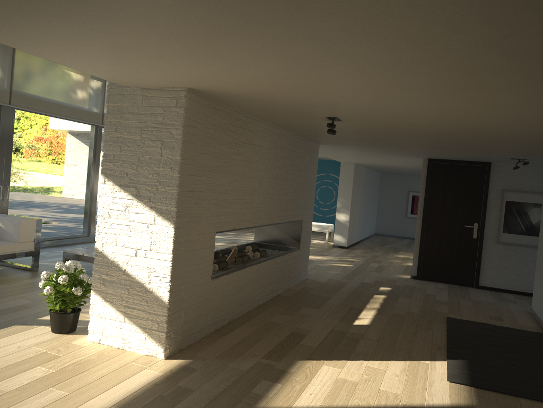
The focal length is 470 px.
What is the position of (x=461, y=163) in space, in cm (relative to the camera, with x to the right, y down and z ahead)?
(296, -53, 732)

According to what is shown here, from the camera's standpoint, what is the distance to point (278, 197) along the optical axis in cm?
537

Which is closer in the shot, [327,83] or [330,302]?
[327,83]

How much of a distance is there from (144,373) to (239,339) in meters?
1.01

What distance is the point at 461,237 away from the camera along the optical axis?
7.37 meters

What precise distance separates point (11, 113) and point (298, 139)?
4104 mm

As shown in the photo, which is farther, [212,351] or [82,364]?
[212,351]

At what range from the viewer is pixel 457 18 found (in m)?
1.62

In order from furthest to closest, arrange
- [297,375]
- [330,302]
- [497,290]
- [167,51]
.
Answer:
[497,290] > [330,302] > [297,375] > [167,51]

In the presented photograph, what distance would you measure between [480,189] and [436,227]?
88 centimetres

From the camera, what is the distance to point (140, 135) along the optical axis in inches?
136

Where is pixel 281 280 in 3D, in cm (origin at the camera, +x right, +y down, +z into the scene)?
(12, 101, 575)

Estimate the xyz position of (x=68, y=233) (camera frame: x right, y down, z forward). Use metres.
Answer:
(-3.41, 0.60, 7.92)

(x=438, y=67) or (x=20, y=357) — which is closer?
(x=438, y=67)

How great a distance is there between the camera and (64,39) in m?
2.35

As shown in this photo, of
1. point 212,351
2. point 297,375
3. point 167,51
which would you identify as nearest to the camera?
point 167,51

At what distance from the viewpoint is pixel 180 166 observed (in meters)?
3.35

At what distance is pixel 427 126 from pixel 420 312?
2.39 m

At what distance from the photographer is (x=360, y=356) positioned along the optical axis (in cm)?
383

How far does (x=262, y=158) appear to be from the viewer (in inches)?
189

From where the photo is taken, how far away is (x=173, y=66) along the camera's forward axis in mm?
2723

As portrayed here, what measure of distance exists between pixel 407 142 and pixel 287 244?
6.89 ft

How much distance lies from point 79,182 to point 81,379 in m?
5.67
